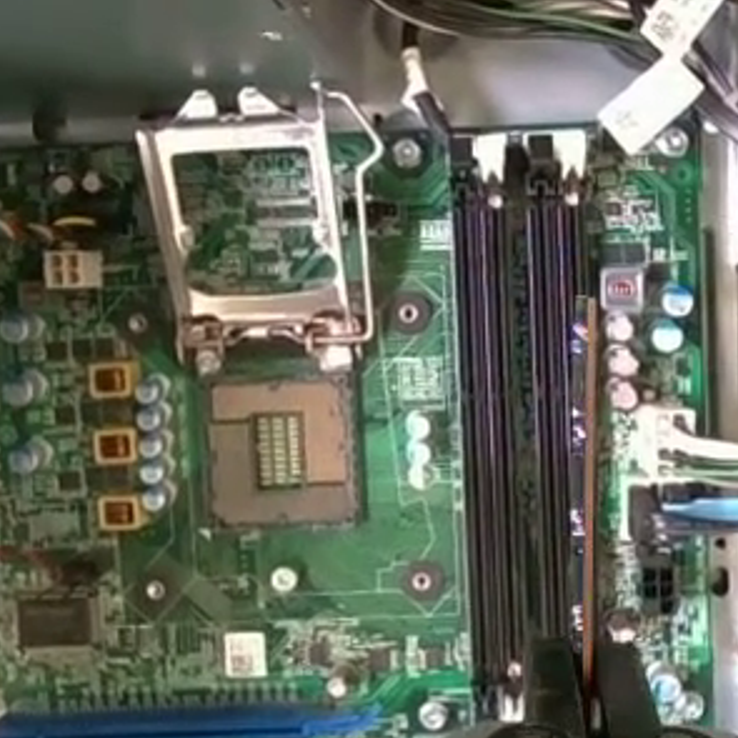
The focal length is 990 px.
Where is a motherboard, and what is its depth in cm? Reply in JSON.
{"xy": [316, 584], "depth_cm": 27.6}
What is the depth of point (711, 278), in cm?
27.6
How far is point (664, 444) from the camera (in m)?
0.250
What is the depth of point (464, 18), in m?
0.259
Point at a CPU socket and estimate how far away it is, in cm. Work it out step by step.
Pixel: (283, 449)
Opposite edges: (208, 456), (356, 449)
Apparent span = √((356 - 208)² + (456 - 449)²) = 148 px
Real span ≈ 4.1 cm
Depth = focal length · real span / apparent span = 990 · 4.1 / 148 = 27.4 cm
